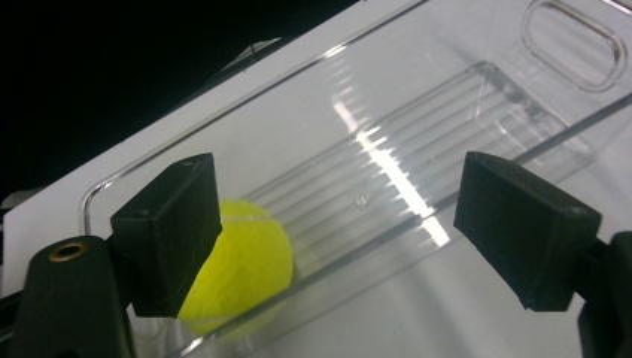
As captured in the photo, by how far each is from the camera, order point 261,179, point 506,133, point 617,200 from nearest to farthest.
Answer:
point 617,200
point 506,133
point 261,179

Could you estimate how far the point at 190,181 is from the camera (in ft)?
0.273

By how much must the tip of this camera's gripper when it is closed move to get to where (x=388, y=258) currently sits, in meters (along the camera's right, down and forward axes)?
(0.032, 0.039, 0.070)

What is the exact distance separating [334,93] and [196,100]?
0.127 metres

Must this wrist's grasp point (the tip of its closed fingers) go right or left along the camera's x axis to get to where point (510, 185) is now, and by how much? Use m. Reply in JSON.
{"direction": "right", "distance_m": 0.039}

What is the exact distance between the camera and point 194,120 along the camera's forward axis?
27.8 cm

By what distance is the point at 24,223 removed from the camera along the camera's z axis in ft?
0.905

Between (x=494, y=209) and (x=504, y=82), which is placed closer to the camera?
(x=494, y=209)

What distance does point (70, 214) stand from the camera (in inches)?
10.46

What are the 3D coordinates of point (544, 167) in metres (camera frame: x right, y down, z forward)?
(0.129, -0.006, 0.180)

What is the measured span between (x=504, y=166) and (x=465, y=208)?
0.057 feet

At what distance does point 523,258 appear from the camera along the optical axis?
76 millimetres

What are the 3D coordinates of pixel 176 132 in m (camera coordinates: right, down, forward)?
(-0.119, -0.040, 0.278)

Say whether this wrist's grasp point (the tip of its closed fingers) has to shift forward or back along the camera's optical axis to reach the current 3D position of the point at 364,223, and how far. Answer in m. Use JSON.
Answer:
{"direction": "forward", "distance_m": 0.082}

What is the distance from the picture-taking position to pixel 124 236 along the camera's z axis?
0.224 feet

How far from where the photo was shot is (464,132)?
0.667 ft

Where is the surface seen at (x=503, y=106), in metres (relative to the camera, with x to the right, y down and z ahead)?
(0.118, -0.045, 0.203)

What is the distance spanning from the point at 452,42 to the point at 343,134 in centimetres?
10.3

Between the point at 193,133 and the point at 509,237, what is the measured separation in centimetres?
15.1

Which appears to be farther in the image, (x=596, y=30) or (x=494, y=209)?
(x=596, y=30)

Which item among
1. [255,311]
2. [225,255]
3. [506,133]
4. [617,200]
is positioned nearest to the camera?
[255,311]

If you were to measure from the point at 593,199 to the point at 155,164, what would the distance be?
0.763 ft

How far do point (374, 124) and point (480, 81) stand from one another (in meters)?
0.076

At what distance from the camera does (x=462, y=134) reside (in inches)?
7.98

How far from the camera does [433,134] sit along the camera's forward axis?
0.208 m

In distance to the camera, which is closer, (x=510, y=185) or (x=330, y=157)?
(x=510, y=185)

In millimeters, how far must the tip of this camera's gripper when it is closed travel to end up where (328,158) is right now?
112
